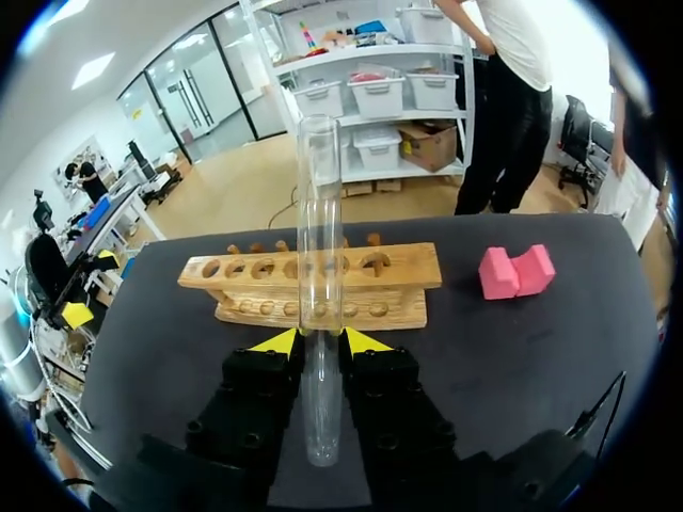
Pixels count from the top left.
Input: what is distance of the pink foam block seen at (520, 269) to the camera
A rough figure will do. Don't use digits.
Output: Eighteen centimetres
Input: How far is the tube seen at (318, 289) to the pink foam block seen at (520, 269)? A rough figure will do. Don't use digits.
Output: Twenty-three centimetres
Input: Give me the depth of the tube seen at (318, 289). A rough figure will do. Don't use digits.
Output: Ten centimetres
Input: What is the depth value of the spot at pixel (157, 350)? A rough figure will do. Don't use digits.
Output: Twenty-four centimetres
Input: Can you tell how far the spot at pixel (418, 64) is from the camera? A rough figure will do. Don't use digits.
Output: One hundred thirteen centimetres
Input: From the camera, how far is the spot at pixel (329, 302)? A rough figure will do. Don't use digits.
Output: Ten centimetres
